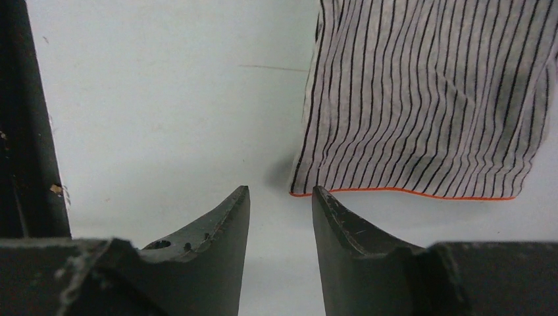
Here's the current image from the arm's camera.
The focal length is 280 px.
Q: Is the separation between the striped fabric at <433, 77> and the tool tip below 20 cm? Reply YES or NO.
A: YES
